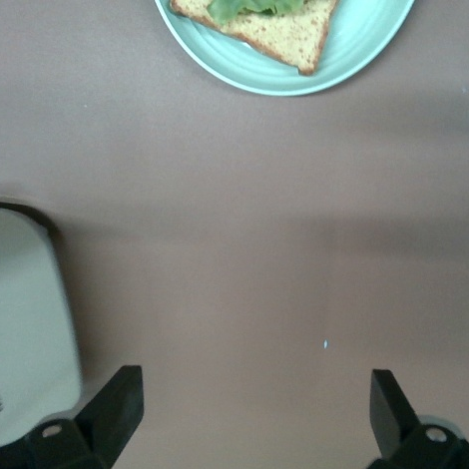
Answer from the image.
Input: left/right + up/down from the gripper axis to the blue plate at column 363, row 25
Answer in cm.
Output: 7.1 cm right, 21.4 cm up
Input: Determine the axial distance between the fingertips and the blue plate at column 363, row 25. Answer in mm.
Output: about 141 mm
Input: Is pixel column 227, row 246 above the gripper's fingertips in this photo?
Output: yes
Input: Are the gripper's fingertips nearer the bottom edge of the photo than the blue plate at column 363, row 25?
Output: yes
